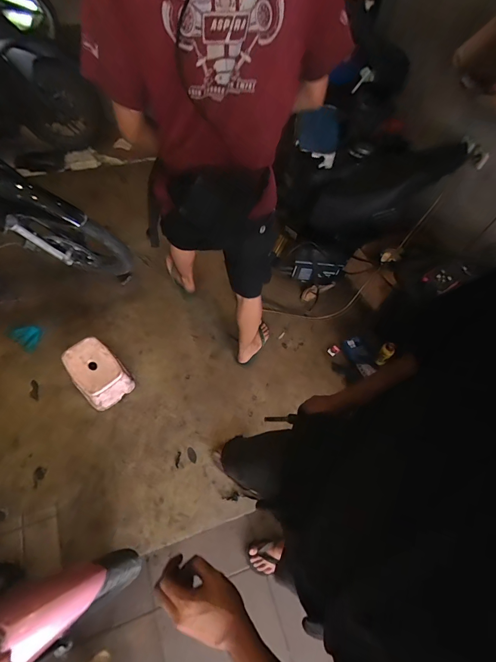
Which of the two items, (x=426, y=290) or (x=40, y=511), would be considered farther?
(x=426, y=290)

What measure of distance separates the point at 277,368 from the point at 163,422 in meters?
0.61

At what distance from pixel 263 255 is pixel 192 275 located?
2.236 ft

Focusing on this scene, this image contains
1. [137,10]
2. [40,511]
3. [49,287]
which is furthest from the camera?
[49,287]

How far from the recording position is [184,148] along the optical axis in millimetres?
817

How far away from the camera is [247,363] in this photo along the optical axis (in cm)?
169.6

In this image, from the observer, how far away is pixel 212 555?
1308 mm

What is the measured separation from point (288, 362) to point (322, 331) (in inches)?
10.36

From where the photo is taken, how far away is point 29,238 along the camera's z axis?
5.010 ft

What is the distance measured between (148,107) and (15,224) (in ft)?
3.35

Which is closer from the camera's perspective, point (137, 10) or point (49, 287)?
point (137, 10)

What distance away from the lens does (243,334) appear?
5.407ft

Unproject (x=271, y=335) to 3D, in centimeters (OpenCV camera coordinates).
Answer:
(12.6, 2.2, 180.4)

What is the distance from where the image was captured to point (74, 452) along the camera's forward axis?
144.9cm

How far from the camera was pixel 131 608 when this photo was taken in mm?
1228

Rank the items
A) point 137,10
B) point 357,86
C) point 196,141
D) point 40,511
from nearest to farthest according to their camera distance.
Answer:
1. point 137,10
2. point 196,141
3. point 40,511
4. point 357,86

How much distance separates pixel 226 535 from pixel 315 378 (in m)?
0.82

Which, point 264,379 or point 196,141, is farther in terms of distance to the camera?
point 264,379

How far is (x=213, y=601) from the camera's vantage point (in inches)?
17.64

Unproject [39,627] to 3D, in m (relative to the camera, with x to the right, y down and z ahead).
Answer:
(-0.460, 0.652, 0.741)

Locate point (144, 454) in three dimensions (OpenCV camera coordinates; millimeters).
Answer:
(-456, 542, 1483)

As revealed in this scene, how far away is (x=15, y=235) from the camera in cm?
156.6

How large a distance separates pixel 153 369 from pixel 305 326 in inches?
32.83
